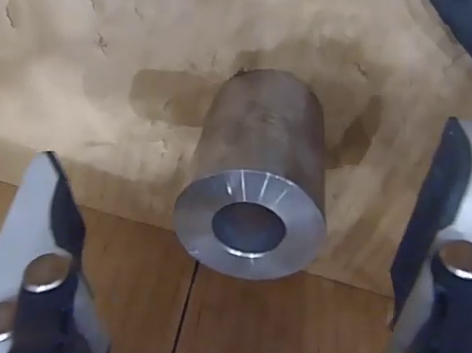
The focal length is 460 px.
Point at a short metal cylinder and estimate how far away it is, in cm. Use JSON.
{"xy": [252, 150], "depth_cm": 11.6}
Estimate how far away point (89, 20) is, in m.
0.14
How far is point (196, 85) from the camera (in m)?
0.15
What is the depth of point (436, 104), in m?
0.15
